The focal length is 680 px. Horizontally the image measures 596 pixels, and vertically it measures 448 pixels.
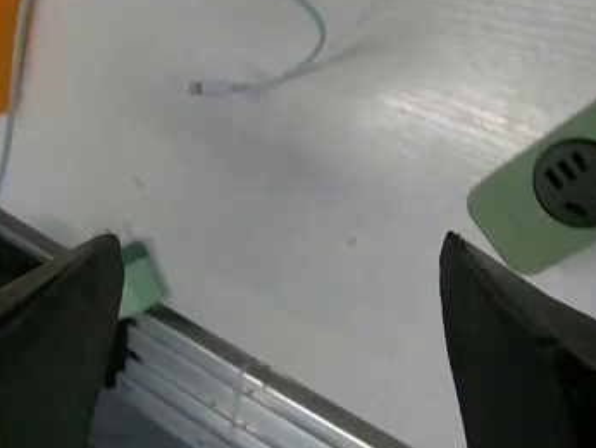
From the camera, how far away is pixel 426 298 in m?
0.36

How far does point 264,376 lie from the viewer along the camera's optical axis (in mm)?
448

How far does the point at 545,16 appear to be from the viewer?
27.8 cm

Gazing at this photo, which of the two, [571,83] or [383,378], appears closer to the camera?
[571,83]

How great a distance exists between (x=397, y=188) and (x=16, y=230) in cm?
35.6

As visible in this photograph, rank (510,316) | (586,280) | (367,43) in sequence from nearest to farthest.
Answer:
1. (510,316)
2. (586,280)
3. (367,43)

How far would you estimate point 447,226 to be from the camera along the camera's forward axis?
337 millimetres

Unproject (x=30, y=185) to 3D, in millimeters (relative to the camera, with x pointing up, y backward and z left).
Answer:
(31, -532, 211)

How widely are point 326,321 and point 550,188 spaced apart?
0.17m

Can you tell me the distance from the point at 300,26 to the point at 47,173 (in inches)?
10.37

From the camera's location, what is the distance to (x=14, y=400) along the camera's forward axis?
0.10 meters

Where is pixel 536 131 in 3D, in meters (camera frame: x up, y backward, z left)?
(0.041, -0.296, -0.106)

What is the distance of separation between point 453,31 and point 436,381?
0.608 ft

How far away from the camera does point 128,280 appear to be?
0.46 m

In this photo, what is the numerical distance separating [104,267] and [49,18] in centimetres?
37.8

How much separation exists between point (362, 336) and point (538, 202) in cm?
14.8

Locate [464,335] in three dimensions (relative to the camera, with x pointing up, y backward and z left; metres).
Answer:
(-0.020, -0.123, -0.030)

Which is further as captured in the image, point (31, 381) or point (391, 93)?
point (391, 93)

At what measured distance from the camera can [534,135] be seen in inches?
11.71

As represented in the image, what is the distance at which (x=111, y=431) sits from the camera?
1.873ft

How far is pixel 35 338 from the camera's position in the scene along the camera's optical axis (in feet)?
0.34

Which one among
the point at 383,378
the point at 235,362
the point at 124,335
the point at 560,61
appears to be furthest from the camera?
the point at 124,335
